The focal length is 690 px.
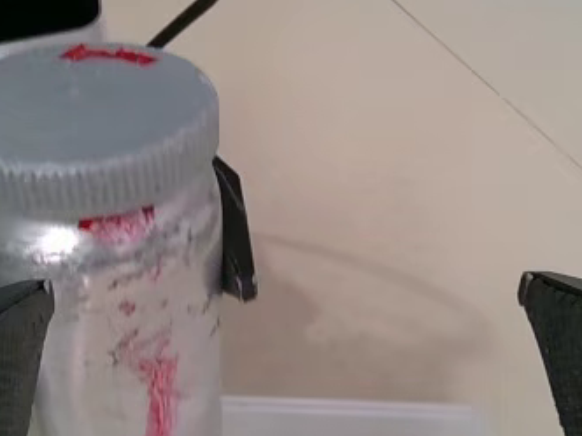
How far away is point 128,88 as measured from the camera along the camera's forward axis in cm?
12.2

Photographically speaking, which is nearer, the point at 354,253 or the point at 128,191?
the point at 128,191

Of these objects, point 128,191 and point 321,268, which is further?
point 321,268

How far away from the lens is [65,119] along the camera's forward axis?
0.114m

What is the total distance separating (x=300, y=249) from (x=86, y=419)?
8.52 inches

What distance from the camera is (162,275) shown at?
0.398 feet

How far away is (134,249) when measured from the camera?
0.115 metres

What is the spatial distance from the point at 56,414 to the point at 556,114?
381 mm

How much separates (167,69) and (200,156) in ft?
0.079

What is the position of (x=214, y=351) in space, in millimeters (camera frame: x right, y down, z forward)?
(-16, 28, 143)

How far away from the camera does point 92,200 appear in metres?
0.108

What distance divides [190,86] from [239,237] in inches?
1.42

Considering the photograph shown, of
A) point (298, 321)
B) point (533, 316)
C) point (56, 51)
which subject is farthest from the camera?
point (298, 321)

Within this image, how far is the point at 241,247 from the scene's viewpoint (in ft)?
0.474

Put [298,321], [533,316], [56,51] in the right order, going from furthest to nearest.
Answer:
[298,321] > [56,51] > [533,316]

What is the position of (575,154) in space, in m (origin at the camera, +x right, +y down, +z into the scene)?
(0.159, -0.035, 0.402)

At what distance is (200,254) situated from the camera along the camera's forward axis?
12.7 centimetres

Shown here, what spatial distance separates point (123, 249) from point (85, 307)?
0.013 m

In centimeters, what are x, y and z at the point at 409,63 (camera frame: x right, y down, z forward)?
(8.0, -10.5, 48.2)

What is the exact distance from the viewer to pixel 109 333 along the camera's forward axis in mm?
121

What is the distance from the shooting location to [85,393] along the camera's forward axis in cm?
12.7

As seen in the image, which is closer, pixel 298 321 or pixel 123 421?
pixel 123 421
